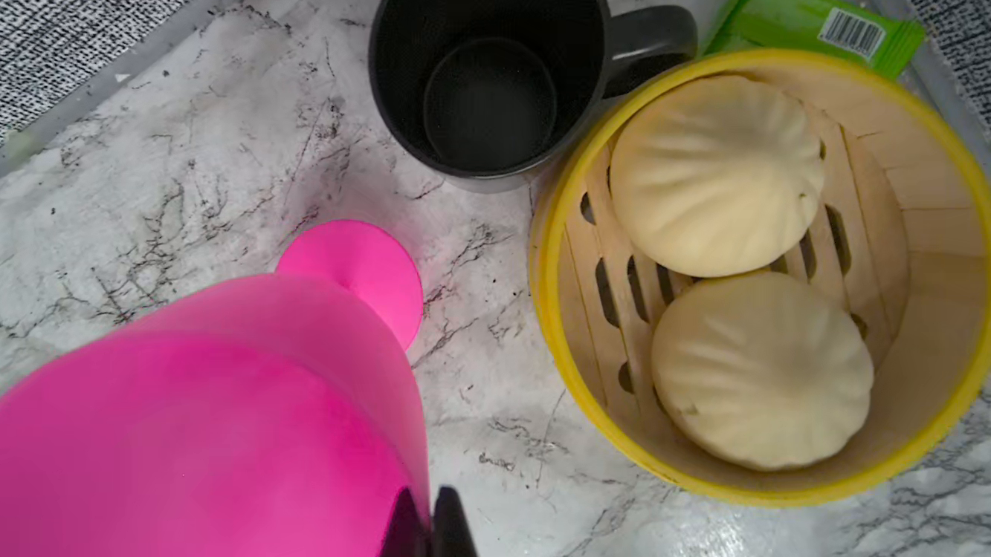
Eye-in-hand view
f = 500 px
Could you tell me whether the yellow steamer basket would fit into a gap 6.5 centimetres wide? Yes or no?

No

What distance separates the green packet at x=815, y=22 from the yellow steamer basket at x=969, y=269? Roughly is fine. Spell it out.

Eleven centimetres

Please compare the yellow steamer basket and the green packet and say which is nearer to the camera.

The yellow steamer basket

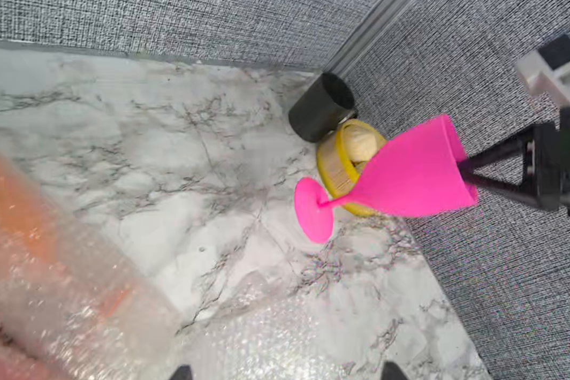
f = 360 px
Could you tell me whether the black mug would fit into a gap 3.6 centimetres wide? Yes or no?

No

